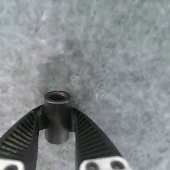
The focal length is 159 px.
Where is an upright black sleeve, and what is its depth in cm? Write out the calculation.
Location: (57, 124)
Endpoints: (57, 90), (59, 144)
Span in pixels = √((59 − 57)² + (144 − 90)²) = 54 px
Actual span ≈ 3.9 cm
Distance = focal length × actual span ÷ span in pixels = 159 × 3.9 ÷ 54 = 11.5 cm
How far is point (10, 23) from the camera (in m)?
0.107
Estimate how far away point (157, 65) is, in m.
0.116
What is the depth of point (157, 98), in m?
0.122
